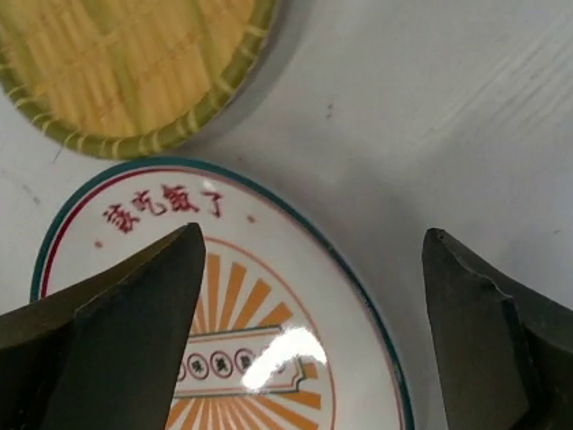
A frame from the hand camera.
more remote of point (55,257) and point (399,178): Point (55,257).
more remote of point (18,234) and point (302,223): Point (18,234).
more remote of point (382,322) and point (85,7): Point (85,7).
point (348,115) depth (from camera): 193mm.
